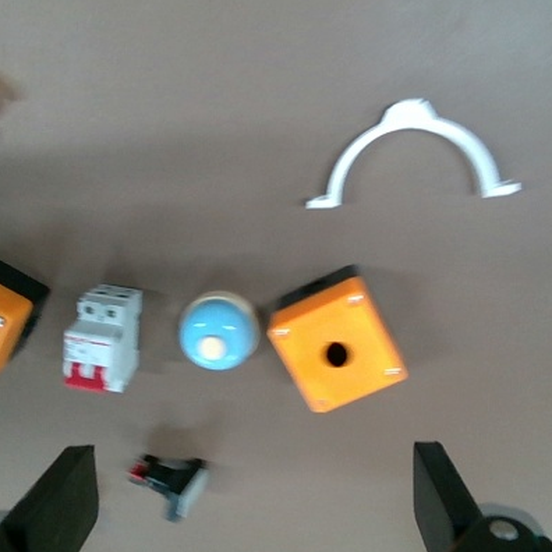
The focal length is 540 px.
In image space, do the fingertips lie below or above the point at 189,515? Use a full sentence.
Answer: In the frame, the fingertips are above the point at 189,515.
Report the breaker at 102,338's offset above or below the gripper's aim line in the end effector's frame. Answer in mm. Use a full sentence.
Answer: In the gripper's frame, the vertical correction needed to align with the breaker at 102,338 is 28 millimetres down.
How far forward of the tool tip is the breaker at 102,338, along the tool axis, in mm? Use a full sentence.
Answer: To be level with the breaker at 102,338, the gripper must still advance 238 millimetres.
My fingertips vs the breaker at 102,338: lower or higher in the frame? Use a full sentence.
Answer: The fingertips are lower in the frame.
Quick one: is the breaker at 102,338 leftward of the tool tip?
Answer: yes
